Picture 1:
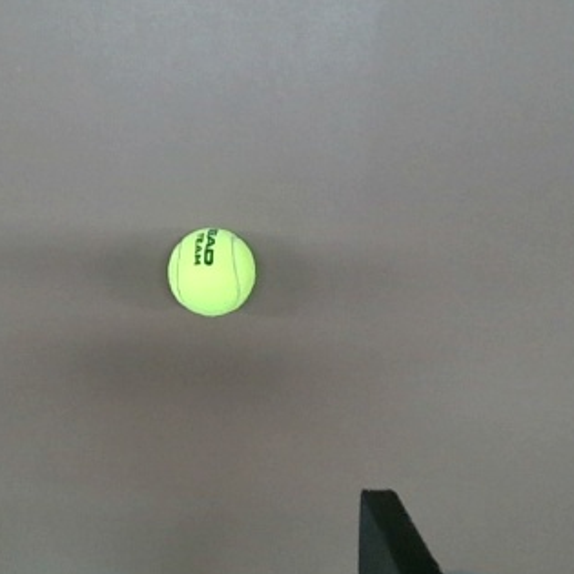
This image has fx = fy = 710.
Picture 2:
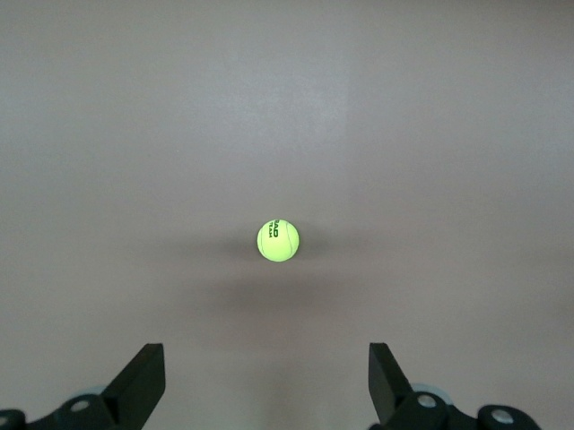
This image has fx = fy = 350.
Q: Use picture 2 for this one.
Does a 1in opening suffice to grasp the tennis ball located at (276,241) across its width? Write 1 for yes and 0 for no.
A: 0
